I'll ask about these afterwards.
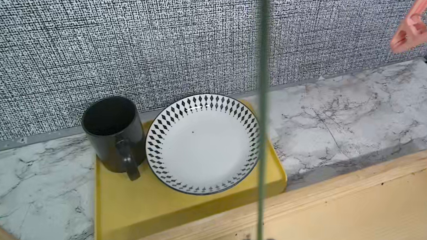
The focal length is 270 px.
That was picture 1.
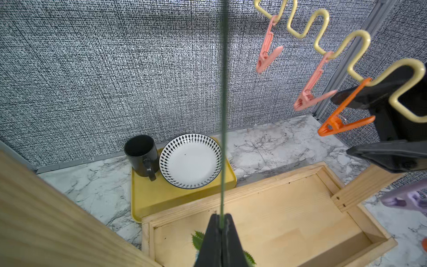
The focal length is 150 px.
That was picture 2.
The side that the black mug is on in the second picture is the left.
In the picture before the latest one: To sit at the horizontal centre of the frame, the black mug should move right.
